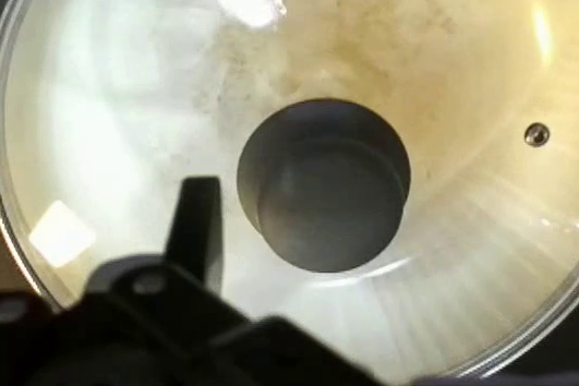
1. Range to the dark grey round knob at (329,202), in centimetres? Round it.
~27 centimetres
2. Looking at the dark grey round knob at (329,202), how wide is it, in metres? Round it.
~0.06 metres
